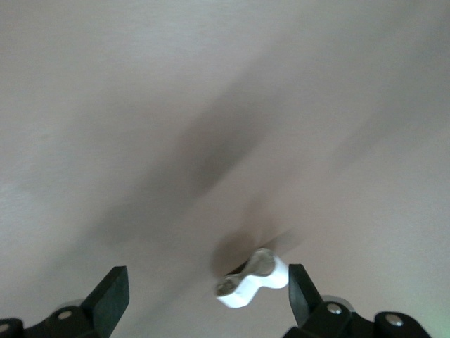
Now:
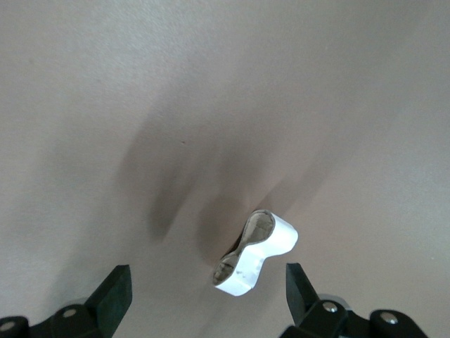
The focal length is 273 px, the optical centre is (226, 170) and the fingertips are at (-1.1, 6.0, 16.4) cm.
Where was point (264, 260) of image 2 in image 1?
[260, 288]
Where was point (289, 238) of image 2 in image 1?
[283, 277]
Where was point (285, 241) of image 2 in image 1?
[280, 279]
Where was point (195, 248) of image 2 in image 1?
[208, 263]
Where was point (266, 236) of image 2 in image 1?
[265, 274]
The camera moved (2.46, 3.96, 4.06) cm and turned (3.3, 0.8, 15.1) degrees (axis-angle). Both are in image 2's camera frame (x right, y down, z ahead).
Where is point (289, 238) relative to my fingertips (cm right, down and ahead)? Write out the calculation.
Match in image 1: (283, 277)
Lens distortion: small
Corrected for the turn = (283, 277) rotated by (-3.3, -0.8, -15.1) degrees = (309, 276)
Disparity in y = 276 − 238 = 38 px
Pixels from centre = 276 − 170 = 106 px
Depth = (focal length × move down − pixels from centre × move ahead) ÷ disparity = (273 × 3.96 − 106 × 4.06) ÷ 38 = (1081.08 − 430.36) ÷ 38 = 650.72 ÷ 38 = 17.1 cm
Right of the camera = (x − centre x) × depth ÷ focal length = (289 − 226) × 17.1 ÷ 273 = 3.9 cm
Down from the camera = (y − centre y) × depth ÷ focal length = (238 − 170) × 17.1 ÷ 273 = 4.3 cm
Offset = (right, down, depth) − fingertips = (3.9, 4.3, 17.1) − (-1.1, 6.0, 16.4) = (5.0, -1.7, 0.7) cm
Between the fingers? no
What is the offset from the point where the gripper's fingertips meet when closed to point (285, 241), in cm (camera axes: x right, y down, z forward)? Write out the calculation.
Match in image 1: (280, 279)
Lens distortion: small
Corrected for the turn = (280, 279) rotated by (-3.3, -0.8, -15.1) degrees = (306, 279)
Disparity in y = 279 − 241 = 38 px
Pixels from centre = 279 − 170 = 109 px
Depth = (focal length × move down − pixels from centre × move ahead) ÷ disparity = (273 × 3.96 − 109 × 4.06) ÷ 38 = (1081.08 − 442.54) ÷ 38 = 638.54 ÷ 38 = 16.8 cm
Right of the camera = (x − centre x) × depth ÷ focal length = (285 − 226) × 16.8 ÷ 273 = 3.6 cm
Down from the camera = (y − centre y) × depth ÷ focal length = (241 − 170) × 16.8 ÷ 273 = 4.4 cm
Offset = (right, down, depth) − fingertips = (3.6, 4.4, 16.8) − (-1.1, 6.0, 16.4) = (4.7, -1.6, 0.4) cm
Between the fingers? maybe
